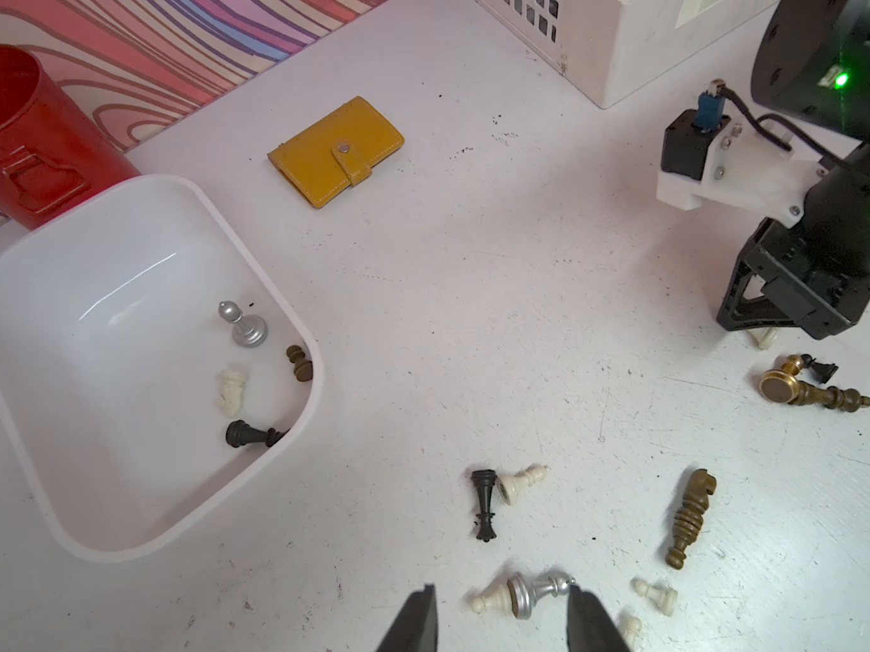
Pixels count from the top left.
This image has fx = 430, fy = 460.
Tell me the gap between the fingertips and the brass knight. Report lengths in mm.
220mm
Relative to my fingertips, how far to the side is the storage box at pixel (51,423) in mm?
left 285mm
Guess how far the silver pawn is from the lens. Report lengths in mm.
325mm
What left-right shift would put the TCP in line with the silver pawn in mm?
left 195mm
How far does the hand need to go straight ahead to be even with the storage box in mm?
167mm
